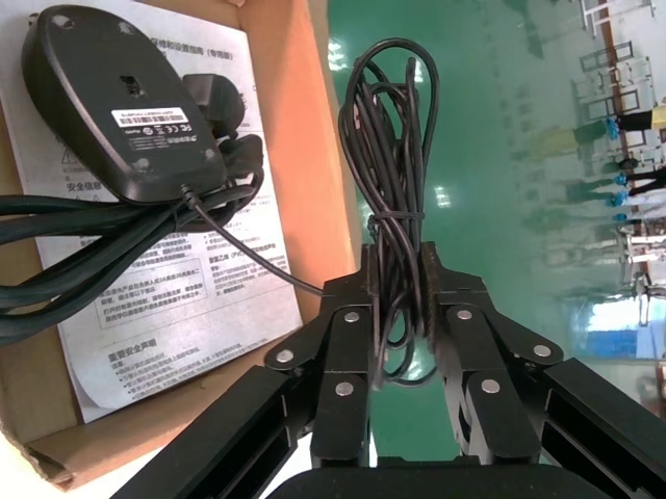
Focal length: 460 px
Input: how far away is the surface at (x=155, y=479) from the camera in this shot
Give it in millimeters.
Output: Estimated at 72 millimeters.
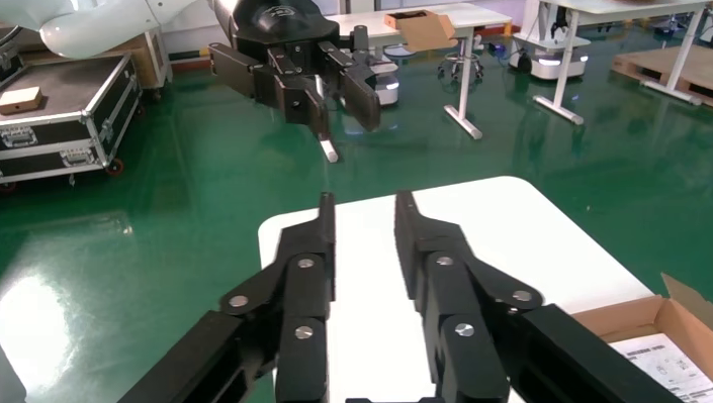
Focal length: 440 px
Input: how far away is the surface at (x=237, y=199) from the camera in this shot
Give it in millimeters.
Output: Estimated at 2371 millimeters.
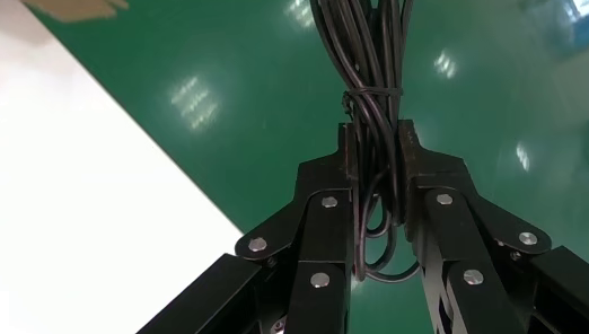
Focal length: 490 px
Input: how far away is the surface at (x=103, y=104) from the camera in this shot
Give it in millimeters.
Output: Estimated at 444 millimeters.
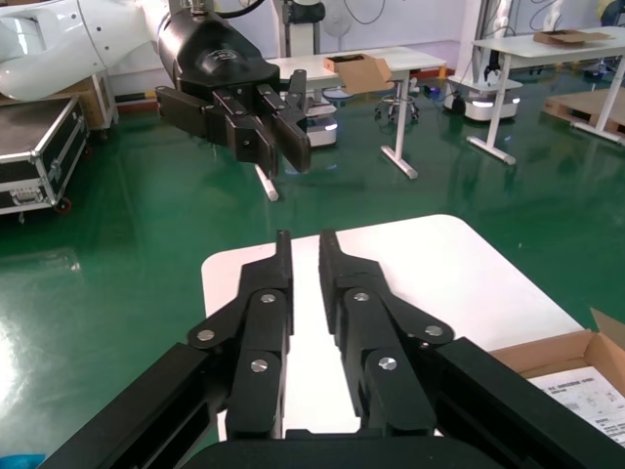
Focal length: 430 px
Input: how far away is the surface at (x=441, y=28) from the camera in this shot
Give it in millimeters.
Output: Estimated at 4463 millimeters.
